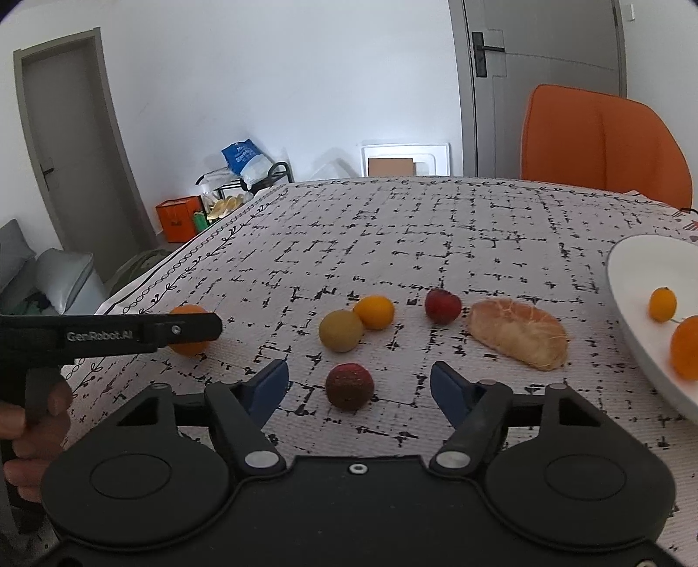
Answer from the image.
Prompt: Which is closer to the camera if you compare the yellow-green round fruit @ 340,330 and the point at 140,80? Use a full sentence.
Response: Between the yellow-green round fruit @ 340,330 and the point at 140,80, the one closer to the camera is the yellow-green round fruit @ 340,330.

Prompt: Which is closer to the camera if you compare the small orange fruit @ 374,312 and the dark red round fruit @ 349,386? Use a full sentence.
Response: Between the small orange fruit @ 374,312 and the dark red round fruit @ 349,386, the one closer to the camera is the dark red round fruit.

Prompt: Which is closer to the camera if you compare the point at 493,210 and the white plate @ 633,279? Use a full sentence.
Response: Between the point at 493,210 and the white plate @ 633,279, the one closer to the camera is the white plate @ 633,279.

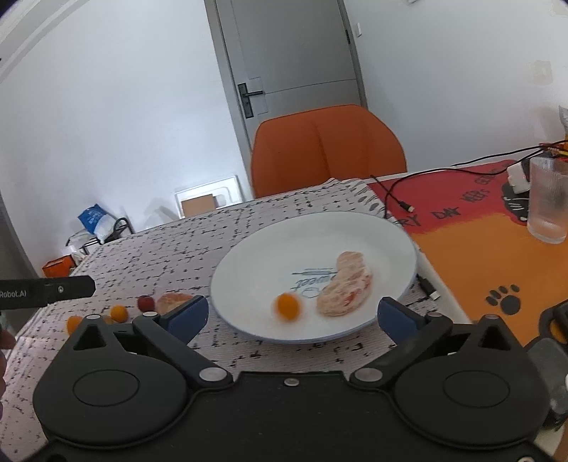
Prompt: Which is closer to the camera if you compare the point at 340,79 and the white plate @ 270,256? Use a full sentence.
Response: Between the point at 340,79 and the white plate @ 270,256, the one closer to the camera is the white plate @ 270,256.

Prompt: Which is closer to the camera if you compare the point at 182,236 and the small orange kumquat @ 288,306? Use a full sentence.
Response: Between the point at 182,236 and the small orange kumquat @ 288,306, the one closer to the camera is the small orange kumquat @ 288,306.

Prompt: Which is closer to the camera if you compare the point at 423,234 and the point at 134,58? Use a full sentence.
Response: Between the point at 423,234 and the point at 134,58, the one closer to the camera is the point at 423,234.

